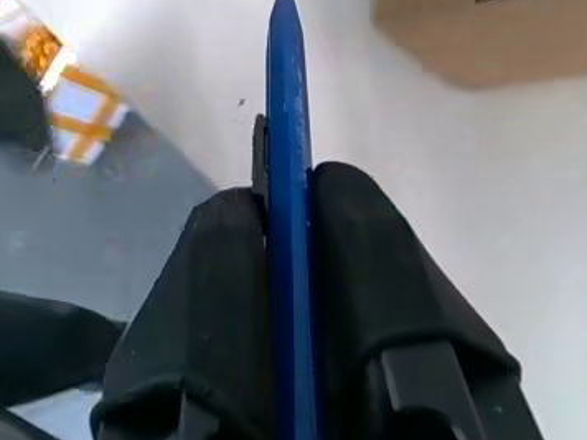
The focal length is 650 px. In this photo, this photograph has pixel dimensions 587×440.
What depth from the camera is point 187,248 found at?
73mm

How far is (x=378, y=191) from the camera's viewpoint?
82 millimetres

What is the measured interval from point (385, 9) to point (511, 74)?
0.050 m

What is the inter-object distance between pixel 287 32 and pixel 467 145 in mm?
117

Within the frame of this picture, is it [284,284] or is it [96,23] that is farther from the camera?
[96,23]

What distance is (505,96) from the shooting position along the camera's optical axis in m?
0.202

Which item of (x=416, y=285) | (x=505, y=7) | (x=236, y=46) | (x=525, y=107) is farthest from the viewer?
(x=236, y=46)

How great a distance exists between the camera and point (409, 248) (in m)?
0.072

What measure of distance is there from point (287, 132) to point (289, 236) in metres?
0.019

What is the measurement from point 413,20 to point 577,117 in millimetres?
62

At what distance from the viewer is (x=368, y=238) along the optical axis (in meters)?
0.072

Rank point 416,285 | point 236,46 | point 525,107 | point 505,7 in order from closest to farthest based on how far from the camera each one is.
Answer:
1. point 416,285
2. point 505,7
3. point 525,107
4. point 236,46

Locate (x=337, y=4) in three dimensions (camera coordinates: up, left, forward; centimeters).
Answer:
(8.4, -1.7, 24.8)

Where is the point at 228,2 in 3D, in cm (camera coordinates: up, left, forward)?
(10.0, 3.0, 28.9)

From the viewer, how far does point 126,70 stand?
0.331 meters

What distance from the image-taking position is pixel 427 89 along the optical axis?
0.716ft

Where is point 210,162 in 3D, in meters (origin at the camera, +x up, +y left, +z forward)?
(0.025, 0.036, 0.279)

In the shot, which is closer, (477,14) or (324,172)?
(324,172)

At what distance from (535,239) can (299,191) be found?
0.131m

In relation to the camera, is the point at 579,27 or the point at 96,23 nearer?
the point at 579,27

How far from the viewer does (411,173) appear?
0.716 feet

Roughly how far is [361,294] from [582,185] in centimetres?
14.2

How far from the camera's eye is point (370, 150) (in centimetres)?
22.8
